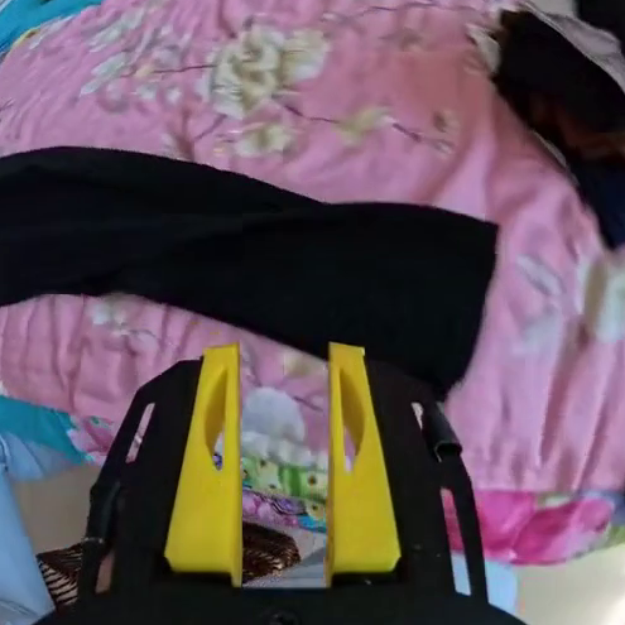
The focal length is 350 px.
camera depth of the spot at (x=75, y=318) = 31.4 cm.
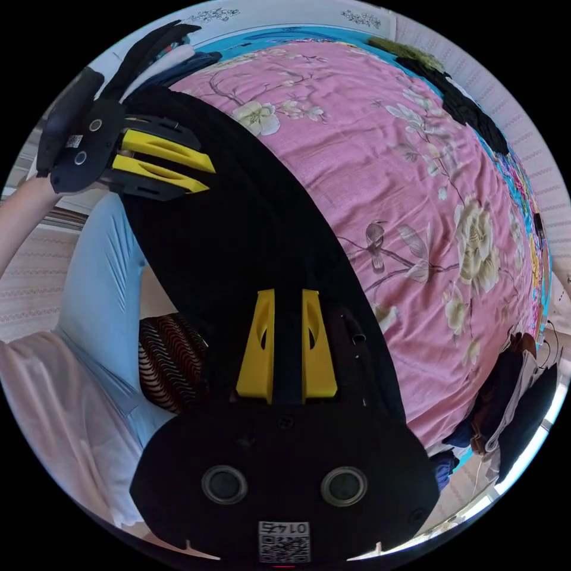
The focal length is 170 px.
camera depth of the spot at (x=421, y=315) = 17.2 cm.
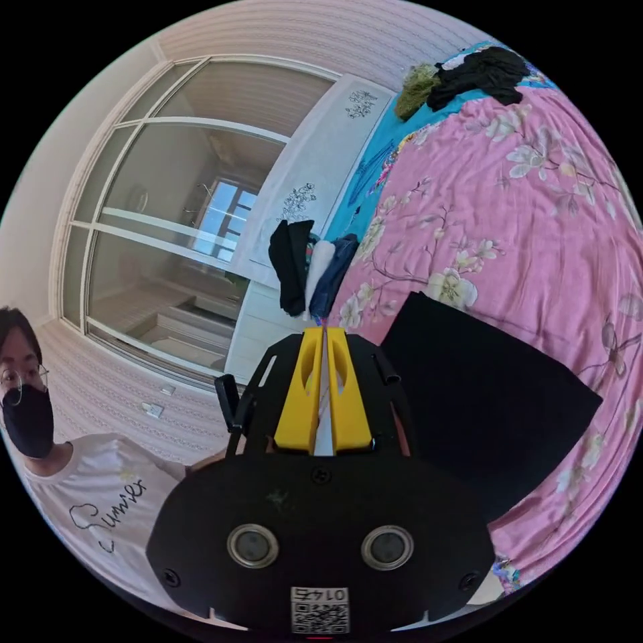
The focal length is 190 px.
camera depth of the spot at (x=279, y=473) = 4.4 cm.
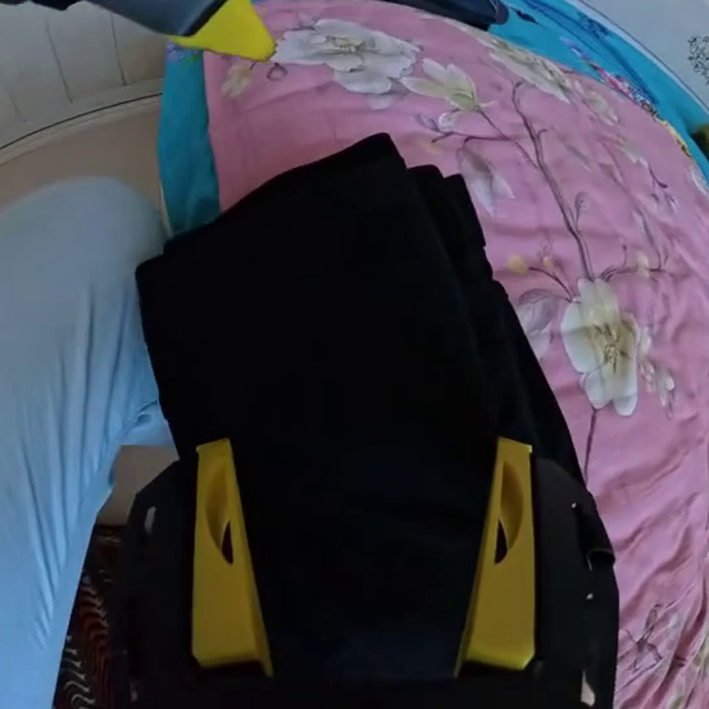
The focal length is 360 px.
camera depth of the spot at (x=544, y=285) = 22.4 cm.
